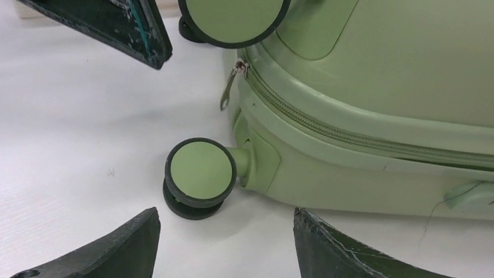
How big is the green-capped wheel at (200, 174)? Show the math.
True span ≈ 6.7 cm
Endpoints: (197, 219), (203, 138)
Span in pixels = √((203 - 197)² + (219 - 138)²) = 81 px
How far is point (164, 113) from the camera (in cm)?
34.3
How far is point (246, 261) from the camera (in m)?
0.257
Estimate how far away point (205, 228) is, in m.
0.268
